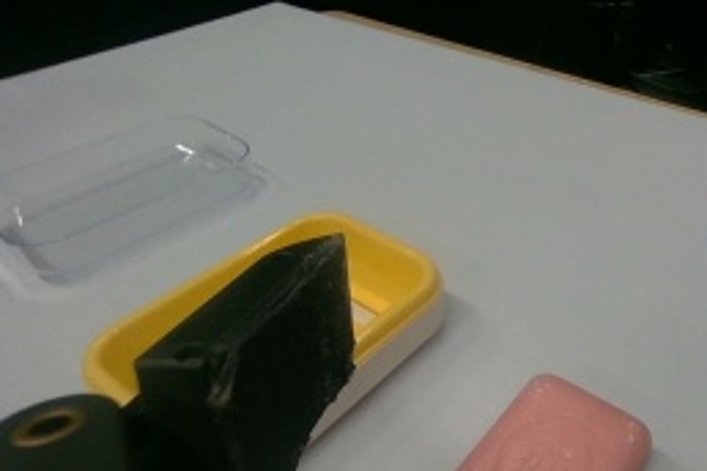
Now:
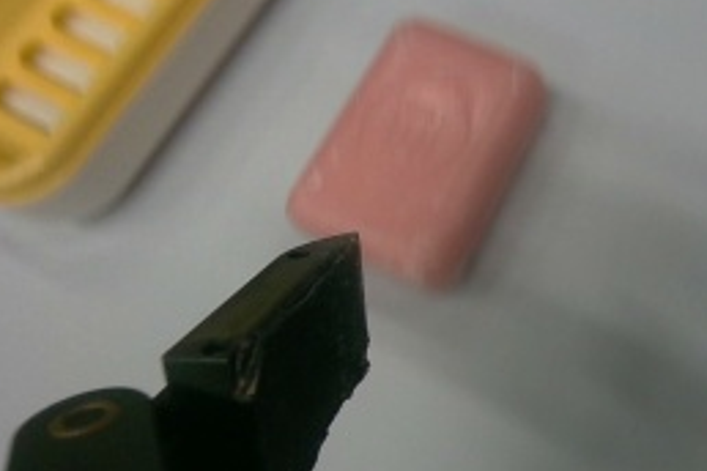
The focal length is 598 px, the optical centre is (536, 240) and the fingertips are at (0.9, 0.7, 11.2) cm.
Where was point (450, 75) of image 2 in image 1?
[579, 420]
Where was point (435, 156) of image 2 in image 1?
out of view
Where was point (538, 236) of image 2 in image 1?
out of view
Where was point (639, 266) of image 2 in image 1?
out of view
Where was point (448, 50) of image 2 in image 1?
[577, 400]
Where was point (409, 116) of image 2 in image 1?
[542, 451]
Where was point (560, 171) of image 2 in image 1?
out of view
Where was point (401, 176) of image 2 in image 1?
out of view
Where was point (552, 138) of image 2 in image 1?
out of view
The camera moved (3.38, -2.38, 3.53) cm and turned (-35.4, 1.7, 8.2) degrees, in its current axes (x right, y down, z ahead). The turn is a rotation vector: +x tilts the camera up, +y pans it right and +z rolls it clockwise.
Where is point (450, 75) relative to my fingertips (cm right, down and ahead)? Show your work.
Match in image 1: (579, 420)
Lens distortion: small
Without the rotation = (579, 420) rotated by (35.4, -1.7, -8.2) degrees = (559, 33)
Disparity in x = 559 - 450 = 109 px
Pixels from centre = 559 - 536 = 23 px
Depth = (focal length * move right - pixels from centre * move ahead) / disparity = (598 * 3.38 - 23 * 3.53) / 109 = (2021.24 - 81.19) / 109 = 1940.05 / 109 = 17.8 cm
Right of the camera = (x - centre x) * depth / focal length = (450 - 536) * 17.8 / 598 = -2.6 cm
Down from the camera = (y - centre y) * depth / focal length = (75 - 240) * 17.8 / 598 = -4.9 cm
From the fingertips = (right, down, depth) - fingertips = (-2.6, -4.9, 17.8) - (0.9, 0.7, 11.2) = (-3.5, -5.6, 6.6) cm
Between the fingers? no
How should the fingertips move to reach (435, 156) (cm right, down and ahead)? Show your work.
Match in image 1: out of view, so can't triangulate
Depth ~ 17.0 cm
Right of the camera = (x - centre x) * depth / focal length = (435 - 536) * 17.0 / 598 = -2.9 cm
Down from the camera = (y - centre y) * depth / focal length = (156 - 240) * 17.0 / 598 = -2.4 cm
From the fingertips = (right, down, depth) - fingertips = (-2.9, -2.4, 17.0) - (0.9, 0.7, 11.2) = (-3.8, -3.1, 5.8) cm
Between the fingers? no
